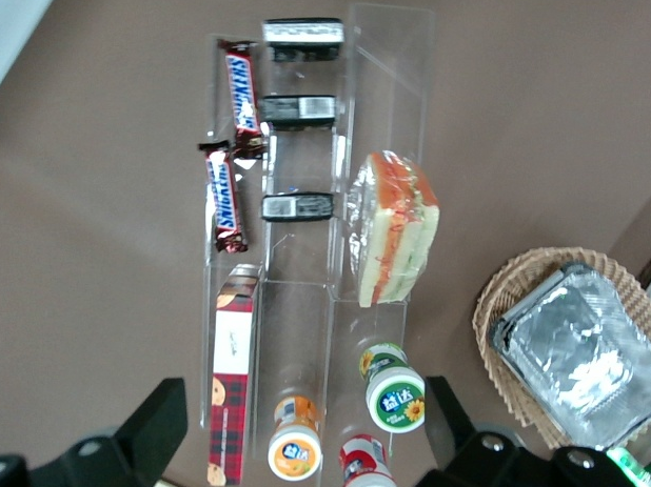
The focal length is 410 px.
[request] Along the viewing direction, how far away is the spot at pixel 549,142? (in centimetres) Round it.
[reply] Approximately 55 centimetres.
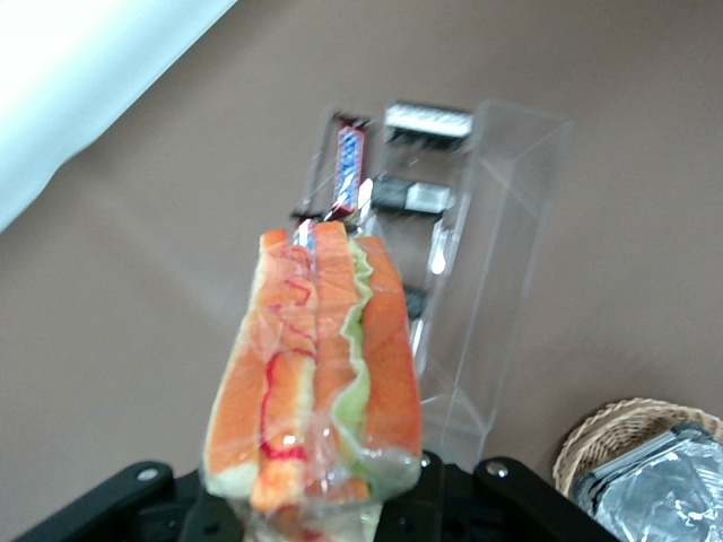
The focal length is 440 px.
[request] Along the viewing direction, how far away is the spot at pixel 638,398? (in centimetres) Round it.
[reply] Approximately 53 centimetres.
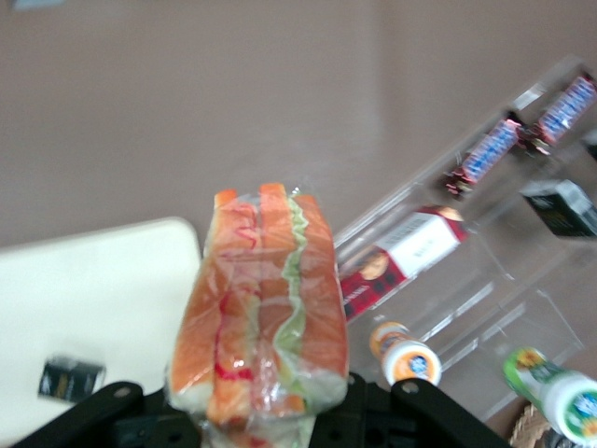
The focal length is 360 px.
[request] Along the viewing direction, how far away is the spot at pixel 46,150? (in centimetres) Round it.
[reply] Approximately 51 centimetres.
